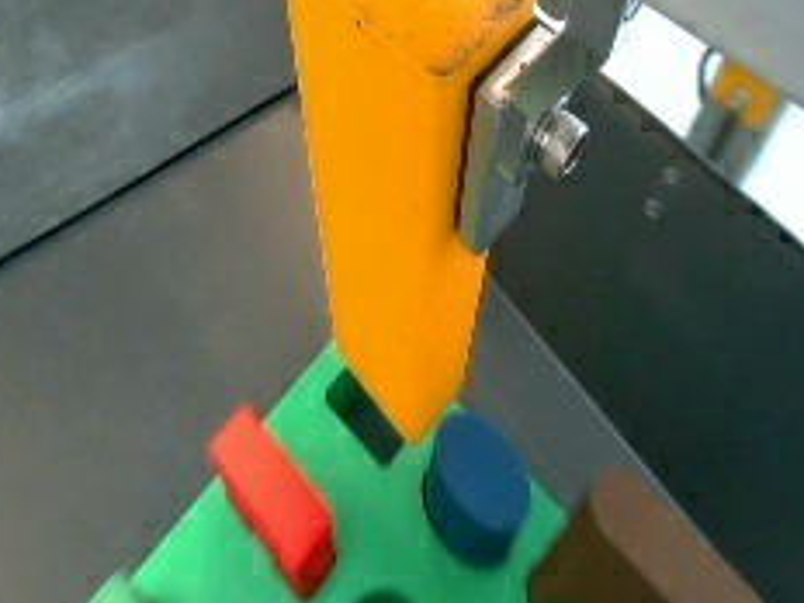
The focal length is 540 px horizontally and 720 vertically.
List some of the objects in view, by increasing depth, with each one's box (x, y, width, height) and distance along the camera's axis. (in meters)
1. red block: [208, 405, 128, 195]; 0.255 m
2. blue cylinder: [426, 412, 104, 153]; 0.260 m

